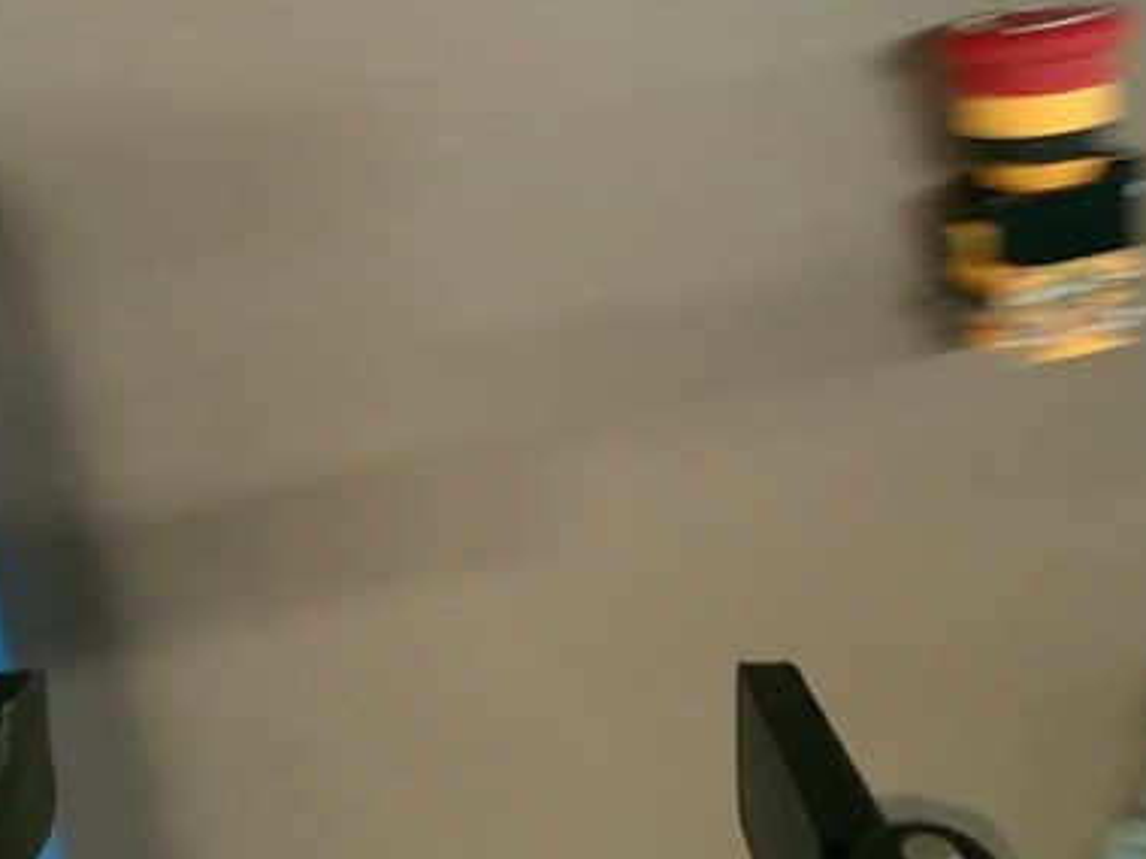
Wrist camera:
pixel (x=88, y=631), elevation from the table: 0 millimeters
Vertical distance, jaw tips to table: 117 millimeters
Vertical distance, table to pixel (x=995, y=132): 23 millimeters
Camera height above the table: 266 millimeters
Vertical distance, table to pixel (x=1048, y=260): 28 millimeters
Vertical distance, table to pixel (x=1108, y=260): 28 millimeters
